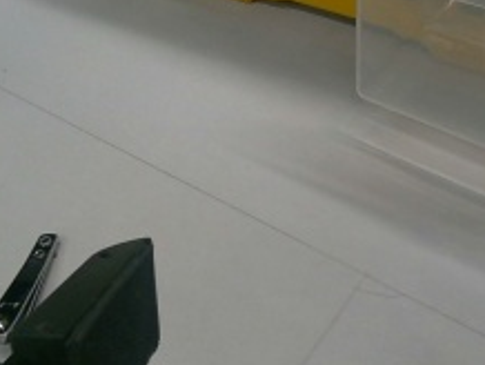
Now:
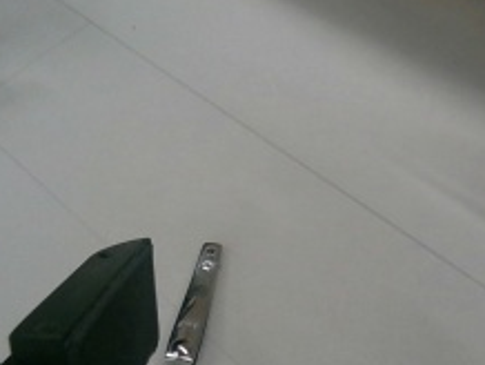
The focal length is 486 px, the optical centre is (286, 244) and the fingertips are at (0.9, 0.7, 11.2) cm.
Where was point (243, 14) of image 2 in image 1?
[105, 50]
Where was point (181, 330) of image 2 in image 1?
[1, 309]
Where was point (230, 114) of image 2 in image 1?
[83, 129]
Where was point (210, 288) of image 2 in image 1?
[39, 272]
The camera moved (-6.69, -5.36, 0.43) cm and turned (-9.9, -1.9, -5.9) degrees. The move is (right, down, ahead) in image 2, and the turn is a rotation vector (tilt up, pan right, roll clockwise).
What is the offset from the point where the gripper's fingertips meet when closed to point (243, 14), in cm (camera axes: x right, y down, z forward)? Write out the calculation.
In image 1: (105, 50)
Lens distortion: small
With the camera's turn undone = (105, 50) rotated by (9.9, 1.9, 5.9) degrees = (134, -72)
Parallax in x = 134 - 243 = -109 px
Pixels from centre = 134 - 286 = -152 px
Depth = (focal length × move right - pixels from centre × move ahead) / parallax = (486 × (-6.69) - (-152) × 0.43) / (-109) = (-3251.34 - (-65.36)) / (-109) = -3185.98 / (-109) = 29.2 cm
Right of the camera = (x - centre x) × depth / focal length = (243 - 286) × 29.2 / 486 = -2.6 cm
Down from the camera = (y - centre y) × depth / focal length = (14 - 244) × 29.2 / 486 = -13.8 cm
From the fingertips = (right, down, depth) - fingertips = (-2.6, -13.8, 29.2) - (0.9, 0.7, 11.2) = (-3.5, -14.5, 18.0) cm
Would the fingertips close on that exact spot? no
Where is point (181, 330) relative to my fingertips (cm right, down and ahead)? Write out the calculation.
In image 1: (1, 309)
Lens distortion: small
With the camera's turn undone = (1, 309) rotated by (9.9, 1.9, 5.9) degrees = (22, 196)
Parallax in x = 22 - 181 = -159 px
Pixels from centre = 22 - 286 = -264 px
Depth = (focal length × move right - pixels from centre × move ahead) / parallax = (486 × (-6.69) - (-264) × 0.43) / (-159) = (-3251.34 - (-113.52)) / (-159) = -3137.82 / (-159) = 19.7 cm
Right of the camera = (x - centre x) × depth / focal length = (181 - 286) × 19.7 / 486 = -4.3 cm
Down from the camera = (y - centre y) × depth / focal length = (330 - 244) × 19.7 / 486 = 3.5 cm
From the fingertips = (right, down, depth) - fingertips = (-4.3, 3.5, 19.7) - (0.9, 0.7, 11.2) = (-5.2, 2.8, 8.5) cm
Would the fingertips close on that exact spot? no
